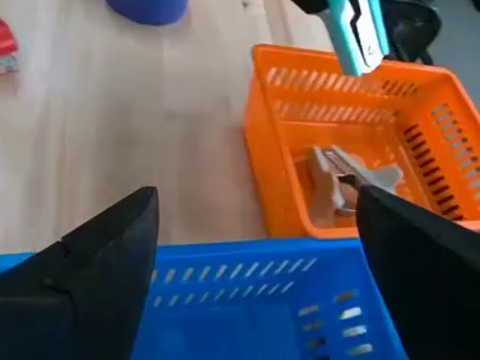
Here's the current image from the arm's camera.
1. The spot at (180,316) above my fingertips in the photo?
No.
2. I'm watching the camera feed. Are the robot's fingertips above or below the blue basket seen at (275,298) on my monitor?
Above.
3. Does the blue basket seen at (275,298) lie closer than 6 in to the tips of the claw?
Yes.
